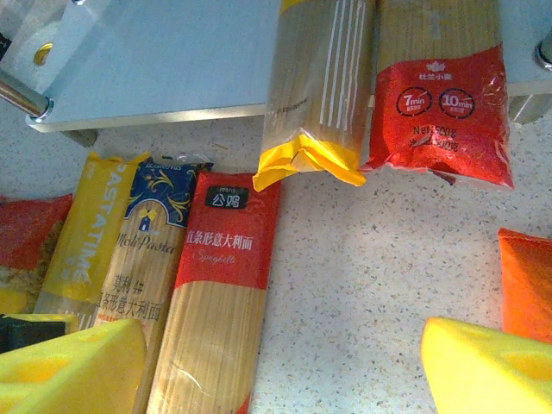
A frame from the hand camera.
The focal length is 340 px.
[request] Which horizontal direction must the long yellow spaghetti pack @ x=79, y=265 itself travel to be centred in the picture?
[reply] right
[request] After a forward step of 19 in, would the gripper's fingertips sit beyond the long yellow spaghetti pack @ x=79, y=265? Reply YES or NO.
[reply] YES
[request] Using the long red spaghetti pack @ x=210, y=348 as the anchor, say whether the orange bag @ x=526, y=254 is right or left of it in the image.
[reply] right
